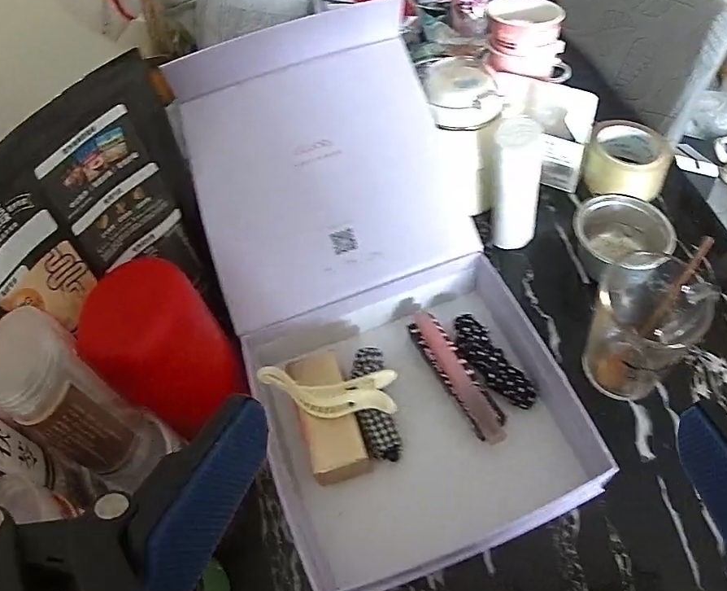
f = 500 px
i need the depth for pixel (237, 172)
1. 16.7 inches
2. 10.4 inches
1.
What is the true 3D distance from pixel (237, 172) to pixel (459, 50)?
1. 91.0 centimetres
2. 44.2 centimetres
2.
